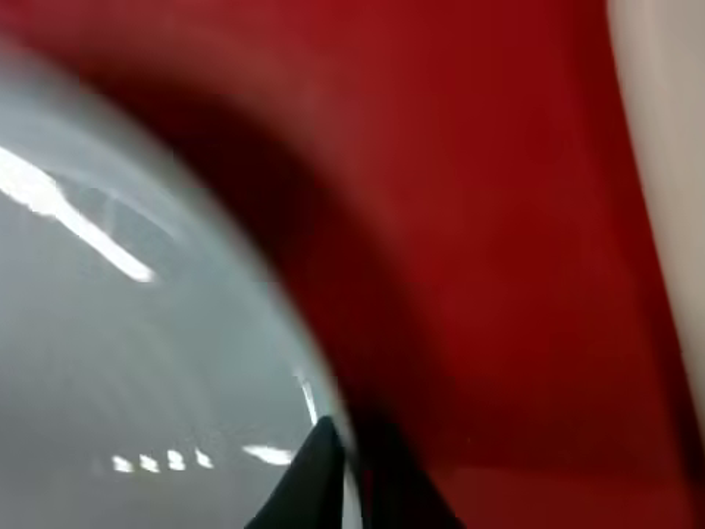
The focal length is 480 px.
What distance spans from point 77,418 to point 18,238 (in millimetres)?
42

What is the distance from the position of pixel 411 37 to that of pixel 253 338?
0.205 feet

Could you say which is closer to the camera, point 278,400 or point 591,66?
point 591,66

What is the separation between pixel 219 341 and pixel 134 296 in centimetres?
1.9

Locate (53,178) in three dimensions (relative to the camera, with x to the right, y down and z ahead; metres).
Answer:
(-0.058, -0.017, 0.092)

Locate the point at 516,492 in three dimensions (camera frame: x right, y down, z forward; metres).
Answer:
(0.032, 0.045, 0.093)

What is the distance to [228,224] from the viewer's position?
93mm

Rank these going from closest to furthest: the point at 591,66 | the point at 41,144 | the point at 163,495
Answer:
the point at 591,66 → the point at 41,144 → the point at 163,495

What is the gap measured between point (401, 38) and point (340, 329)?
53 mm

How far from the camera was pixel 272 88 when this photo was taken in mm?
85

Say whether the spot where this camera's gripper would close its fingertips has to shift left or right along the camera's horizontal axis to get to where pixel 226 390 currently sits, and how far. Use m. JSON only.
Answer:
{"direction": "left", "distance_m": 0.027}

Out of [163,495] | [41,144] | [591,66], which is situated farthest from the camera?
[163,495]

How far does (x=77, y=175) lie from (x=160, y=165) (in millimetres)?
16

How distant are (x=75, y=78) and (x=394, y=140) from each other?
6.5 cm

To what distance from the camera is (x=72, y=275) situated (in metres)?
0.10

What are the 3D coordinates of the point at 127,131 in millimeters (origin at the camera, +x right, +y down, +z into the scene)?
(-44, -26, 92)

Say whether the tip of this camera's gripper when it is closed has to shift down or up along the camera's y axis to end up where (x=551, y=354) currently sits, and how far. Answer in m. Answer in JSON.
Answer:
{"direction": "up", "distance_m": 0.019}

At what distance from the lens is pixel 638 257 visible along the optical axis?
0.07m

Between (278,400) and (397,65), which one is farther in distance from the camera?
(278,400)

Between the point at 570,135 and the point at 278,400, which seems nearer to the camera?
the point at 570,135

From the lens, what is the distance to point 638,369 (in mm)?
79

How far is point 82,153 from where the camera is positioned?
90mm

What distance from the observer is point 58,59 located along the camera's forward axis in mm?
94

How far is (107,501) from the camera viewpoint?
0.11 m

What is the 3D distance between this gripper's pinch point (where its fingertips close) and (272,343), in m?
0.03

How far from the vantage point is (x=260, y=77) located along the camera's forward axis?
0.09 m

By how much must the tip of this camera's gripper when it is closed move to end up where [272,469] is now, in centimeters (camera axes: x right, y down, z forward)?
(-1.8, 1.0, 0.8)
